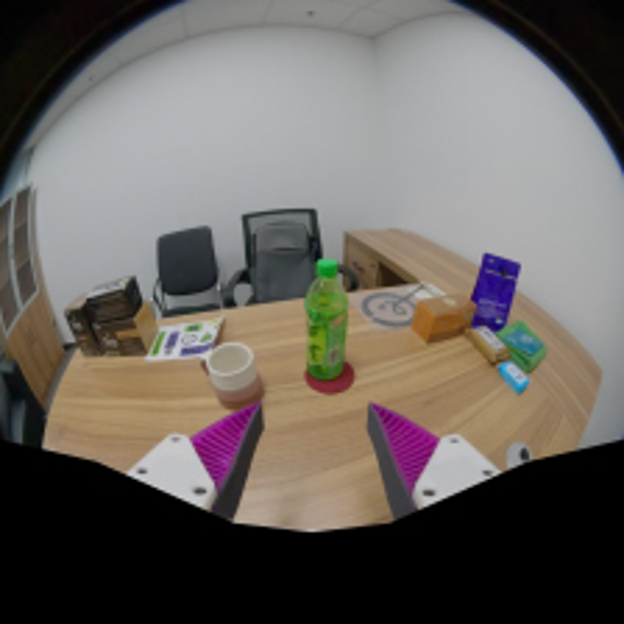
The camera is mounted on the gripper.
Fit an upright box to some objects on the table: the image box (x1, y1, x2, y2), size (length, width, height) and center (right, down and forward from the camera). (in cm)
- white and pink mug: [201, 343, 265, 410], [8.1, 7.7, 7.9], [-12.4, 10.6, 36.2] cm

